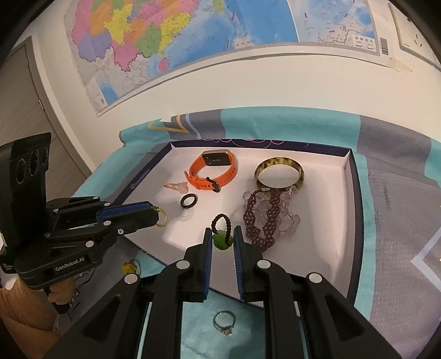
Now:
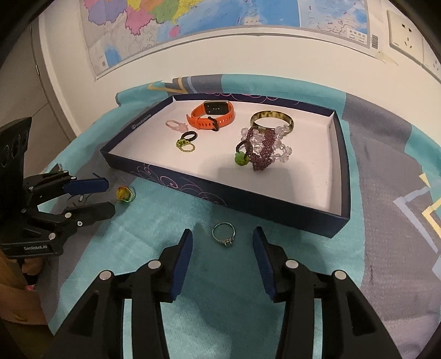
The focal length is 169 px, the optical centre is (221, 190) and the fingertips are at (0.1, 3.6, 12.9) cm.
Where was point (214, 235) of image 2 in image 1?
[216, 323]
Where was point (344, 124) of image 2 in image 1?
[360, 162]
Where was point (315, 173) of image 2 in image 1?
[325, 244]
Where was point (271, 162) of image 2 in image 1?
[275, 241]
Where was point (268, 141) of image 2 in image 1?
[273, 209]
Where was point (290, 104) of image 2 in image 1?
[298, 147]
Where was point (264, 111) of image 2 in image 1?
[269, 158]
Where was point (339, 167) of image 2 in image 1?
[354, 231]
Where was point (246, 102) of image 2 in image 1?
[249, 148]
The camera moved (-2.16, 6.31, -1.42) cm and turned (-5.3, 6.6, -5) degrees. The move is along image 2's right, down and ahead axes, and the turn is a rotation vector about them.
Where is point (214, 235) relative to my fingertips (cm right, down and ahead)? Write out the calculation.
In image 1: (216, 323)
Lens distortion: too large to triangulate
Depth ≈ 13.1 cm
Right of the camera = (x - centre x) × depth / focal length = (214 - 221) × 13.1 / 169 = -0.5 cm
Down from the camera = (y - centre y) × depth / focal length = (235 - 190) × 13.1 / 169 = 3.5 cm
Offset = (right, down, depth) - fingertips = (-0.5, 3.5, 13.1) - (0.1, 3.6, 12.9) = (-0.6, -0.1, 0.2) cm
Between the fingers? yes
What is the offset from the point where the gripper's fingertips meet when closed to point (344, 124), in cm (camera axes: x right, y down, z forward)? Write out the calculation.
In image 1: (360, 162)
Lens distortion: too large to triangulate
Depth ≈ 20.1 cm
Right of the camera ≈ 19.4 cm
Down from the camera ≈ -10.5 cm
Offset = (right, down, depth) - fingertips = (19.4, -10.5, 20.1) - (0.1, 3.6, 12.9) = (19.3, -14.1, 7.2) cm
Between the fingers? no
